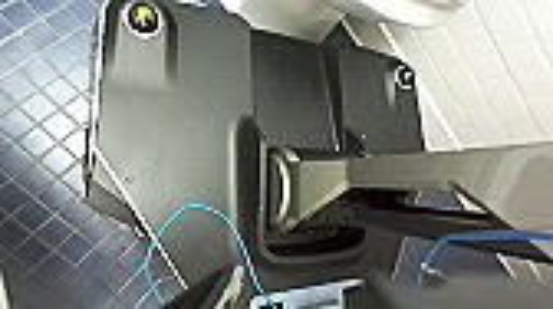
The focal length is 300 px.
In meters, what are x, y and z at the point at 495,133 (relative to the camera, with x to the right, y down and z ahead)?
(0.690, -0.092, 0.906)

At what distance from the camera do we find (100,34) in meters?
0.403

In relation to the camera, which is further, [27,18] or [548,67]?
[548,67]

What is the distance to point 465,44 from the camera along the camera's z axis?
78.3 centimetres

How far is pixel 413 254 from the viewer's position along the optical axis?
1025mm

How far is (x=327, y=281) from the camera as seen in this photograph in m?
0.491

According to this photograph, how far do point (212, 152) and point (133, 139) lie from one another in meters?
0.108

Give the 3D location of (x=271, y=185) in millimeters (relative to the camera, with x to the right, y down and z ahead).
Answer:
(-1, 33, 418)

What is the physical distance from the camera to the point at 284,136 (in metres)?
0.533

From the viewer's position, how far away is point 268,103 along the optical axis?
536mm

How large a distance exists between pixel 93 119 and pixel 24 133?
0.652 feet

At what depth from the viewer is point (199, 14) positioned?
0.475 m

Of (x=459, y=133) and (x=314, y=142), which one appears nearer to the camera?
(x=314, y=142)

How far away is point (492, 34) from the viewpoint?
0.725 m

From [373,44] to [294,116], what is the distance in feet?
1.933

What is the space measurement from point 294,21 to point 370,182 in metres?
0.525

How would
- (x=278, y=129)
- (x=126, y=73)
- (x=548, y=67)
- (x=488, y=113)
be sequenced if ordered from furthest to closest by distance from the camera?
(x=488, y=113)
(x=548, y=67)
(x=278, y=129)
(x=126, y=73)
